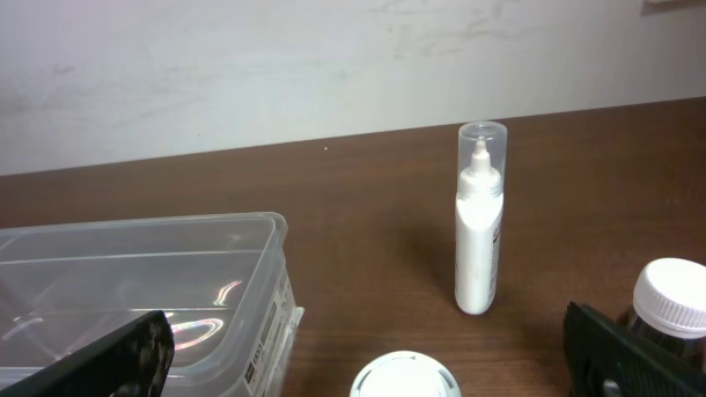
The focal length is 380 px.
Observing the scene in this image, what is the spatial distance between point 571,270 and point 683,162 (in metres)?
0.236

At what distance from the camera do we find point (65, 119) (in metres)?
0.652

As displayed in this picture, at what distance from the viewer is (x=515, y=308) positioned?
0.293 m

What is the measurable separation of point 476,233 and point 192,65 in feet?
1.740

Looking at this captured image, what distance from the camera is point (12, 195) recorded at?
634mm

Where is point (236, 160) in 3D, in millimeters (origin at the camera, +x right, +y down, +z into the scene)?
(-190, -63, 613)

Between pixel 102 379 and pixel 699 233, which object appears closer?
pixel 102 379

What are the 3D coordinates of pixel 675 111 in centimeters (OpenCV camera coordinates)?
(45.6, -12.3, 52.6)

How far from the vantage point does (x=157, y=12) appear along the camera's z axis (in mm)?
548

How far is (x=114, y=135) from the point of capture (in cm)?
66.3

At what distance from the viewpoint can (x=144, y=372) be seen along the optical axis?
77 millimetres

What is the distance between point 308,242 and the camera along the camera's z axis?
15.91 inches

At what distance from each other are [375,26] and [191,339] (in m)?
0.461

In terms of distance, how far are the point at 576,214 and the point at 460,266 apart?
0.179m

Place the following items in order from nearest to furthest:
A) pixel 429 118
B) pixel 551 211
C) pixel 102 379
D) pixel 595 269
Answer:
pixel 102 379, pixel 595 269, pixel 551 211, pixel 429 118

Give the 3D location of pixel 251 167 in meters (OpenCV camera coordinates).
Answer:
(-0.158, -0.049, 0.583)

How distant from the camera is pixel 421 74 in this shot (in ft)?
1.862

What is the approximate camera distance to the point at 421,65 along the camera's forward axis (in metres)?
0.560

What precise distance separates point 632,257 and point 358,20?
0.440 m

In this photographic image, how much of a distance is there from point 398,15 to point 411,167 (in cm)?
21.9

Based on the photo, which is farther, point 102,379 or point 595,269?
point 595,269

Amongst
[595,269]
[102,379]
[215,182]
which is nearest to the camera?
[102,379]

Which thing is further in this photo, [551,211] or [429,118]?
[429,118]
